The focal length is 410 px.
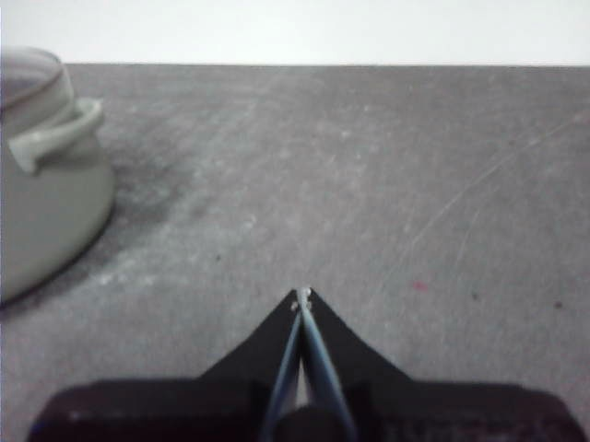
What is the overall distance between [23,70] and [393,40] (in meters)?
0.546

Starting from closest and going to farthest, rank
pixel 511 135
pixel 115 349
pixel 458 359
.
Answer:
pixel 458 359 < pixel 115 349 < pixel 511 135

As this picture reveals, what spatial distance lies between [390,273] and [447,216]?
0.090 m

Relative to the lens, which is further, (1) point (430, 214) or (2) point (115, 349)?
(1) point (430, 214)

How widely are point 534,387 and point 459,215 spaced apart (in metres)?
0.162

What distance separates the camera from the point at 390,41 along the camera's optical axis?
701 millimetres

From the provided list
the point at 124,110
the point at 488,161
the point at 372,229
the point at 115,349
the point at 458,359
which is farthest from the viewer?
the point at 124,110

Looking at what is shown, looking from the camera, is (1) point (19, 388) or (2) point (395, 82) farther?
(2) point (395, 82)

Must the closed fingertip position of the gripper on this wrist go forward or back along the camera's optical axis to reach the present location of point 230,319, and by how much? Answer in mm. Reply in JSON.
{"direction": "forward", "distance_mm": 155}

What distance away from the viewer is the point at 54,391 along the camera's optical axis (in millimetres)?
251

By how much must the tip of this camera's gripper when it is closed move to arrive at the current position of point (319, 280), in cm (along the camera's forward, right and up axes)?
(17.9, 1.3, -2.0)

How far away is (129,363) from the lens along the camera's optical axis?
0.264m

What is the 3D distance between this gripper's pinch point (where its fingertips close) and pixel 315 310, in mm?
23

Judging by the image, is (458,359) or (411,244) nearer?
(458,359)

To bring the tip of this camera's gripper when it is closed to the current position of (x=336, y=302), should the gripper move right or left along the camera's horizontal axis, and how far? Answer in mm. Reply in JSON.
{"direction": "right", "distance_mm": 24}

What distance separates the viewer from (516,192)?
0.385 m

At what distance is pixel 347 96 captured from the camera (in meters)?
0.612

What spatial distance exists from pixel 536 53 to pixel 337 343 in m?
0.732

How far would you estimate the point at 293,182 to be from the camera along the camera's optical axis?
42.7cm

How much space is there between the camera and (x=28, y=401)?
24.6 cm

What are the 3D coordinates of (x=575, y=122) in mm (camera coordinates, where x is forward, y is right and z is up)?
(493, 323, 115)

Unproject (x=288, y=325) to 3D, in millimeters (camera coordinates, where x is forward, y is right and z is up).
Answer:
(102, -4, -26)

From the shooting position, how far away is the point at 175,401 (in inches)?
2.11

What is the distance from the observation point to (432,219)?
363 mm

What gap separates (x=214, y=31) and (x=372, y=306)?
65.6 centimetres

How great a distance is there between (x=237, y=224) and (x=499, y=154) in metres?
0.287

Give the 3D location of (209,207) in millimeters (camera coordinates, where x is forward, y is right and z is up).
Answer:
(401, -89, 12)
